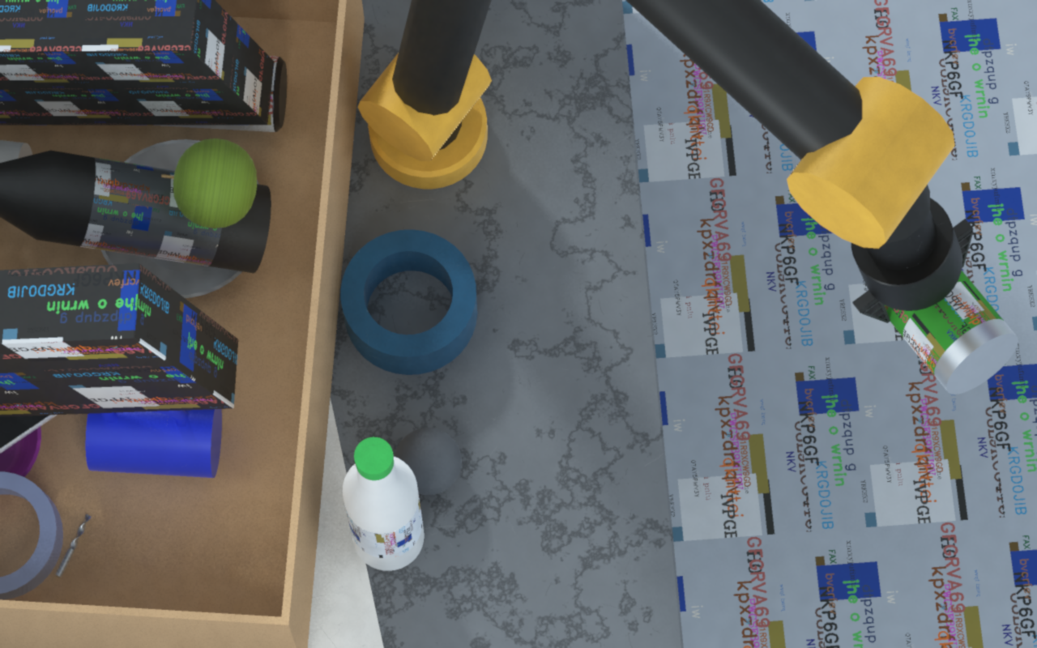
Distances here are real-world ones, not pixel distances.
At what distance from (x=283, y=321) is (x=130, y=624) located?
13.68 inches

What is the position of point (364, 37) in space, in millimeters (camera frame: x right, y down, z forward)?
(-137, -256, 2695)

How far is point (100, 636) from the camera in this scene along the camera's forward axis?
2415 mm

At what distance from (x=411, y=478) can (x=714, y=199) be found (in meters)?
1.155

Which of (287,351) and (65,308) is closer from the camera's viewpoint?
(65,308)

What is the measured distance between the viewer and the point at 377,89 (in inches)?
100.24

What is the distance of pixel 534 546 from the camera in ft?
8.320

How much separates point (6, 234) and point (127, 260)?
0.114m

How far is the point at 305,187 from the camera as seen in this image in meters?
2.641

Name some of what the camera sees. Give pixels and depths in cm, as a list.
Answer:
- bottle (382, 507): 237.8 cm

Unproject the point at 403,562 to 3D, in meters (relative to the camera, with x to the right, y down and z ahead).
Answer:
(-0.096, 0.199, 2.516)

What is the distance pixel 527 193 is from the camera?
2.643 meters

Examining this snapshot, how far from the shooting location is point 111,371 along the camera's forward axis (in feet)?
7.679

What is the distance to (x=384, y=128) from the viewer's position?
2.575 m

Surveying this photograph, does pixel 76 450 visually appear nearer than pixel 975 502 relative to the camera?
Yes

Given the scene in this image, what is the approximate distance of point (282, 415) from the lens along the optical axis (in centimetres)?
257.1

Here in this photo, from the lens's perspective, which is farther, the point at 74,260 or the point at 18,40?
the point at 74,260

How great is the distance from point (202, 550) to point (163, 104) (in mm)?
376
